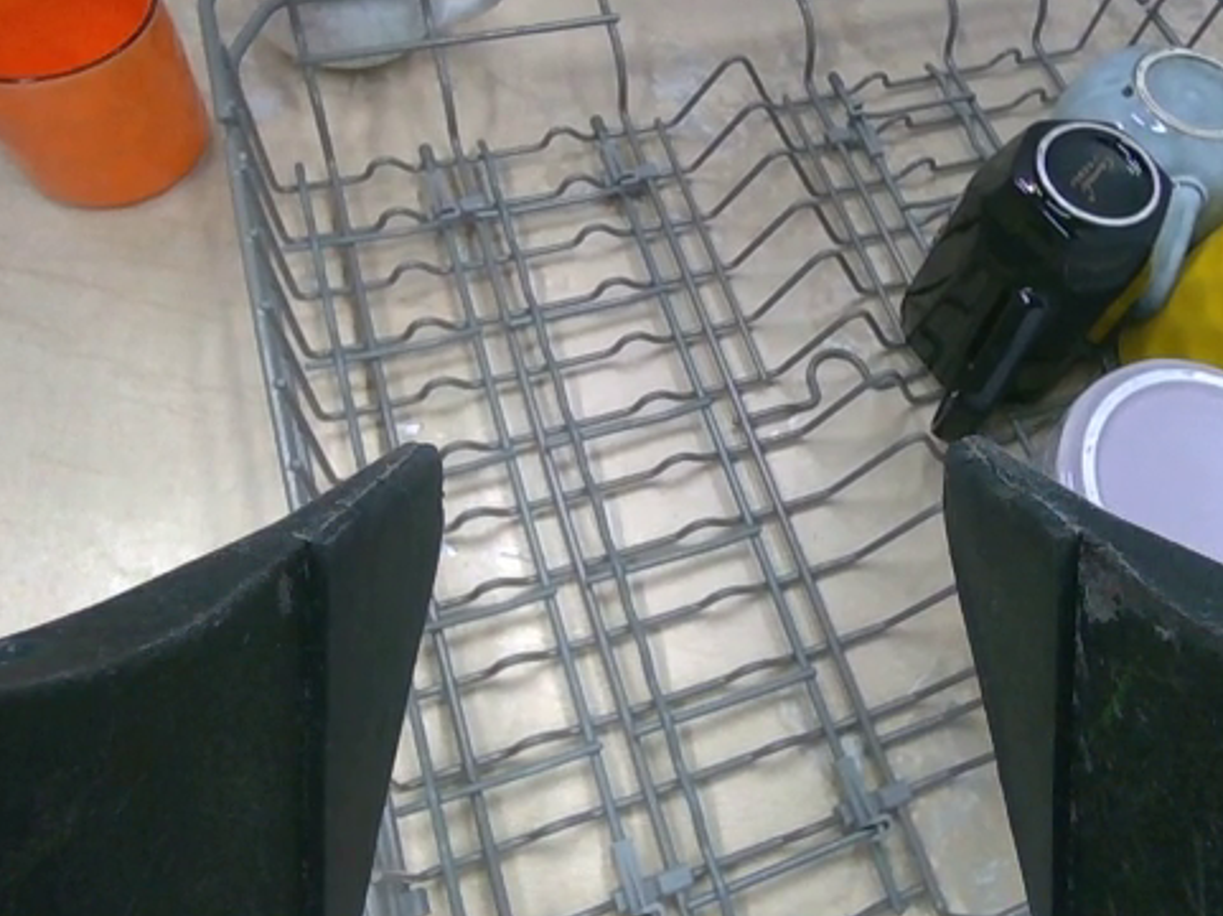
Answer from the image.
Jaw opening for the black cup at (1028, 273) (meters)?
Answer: I'd put it at 0.076 meters.
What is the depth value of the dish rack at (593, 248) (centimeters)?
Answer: Estimated at 46.2 centimeters.
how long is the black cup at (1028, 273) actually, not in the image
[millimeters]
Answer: About 132 millimeters, I think.
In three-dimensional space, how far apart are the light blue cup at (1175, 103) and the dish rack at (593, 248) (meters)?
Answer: ~0.261 meters
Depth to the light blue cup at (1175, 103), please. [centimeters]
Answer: It's about 42.2 centimeters away.
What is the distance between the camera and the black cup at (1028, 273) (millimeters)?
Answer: Maybe 368 millimeters.
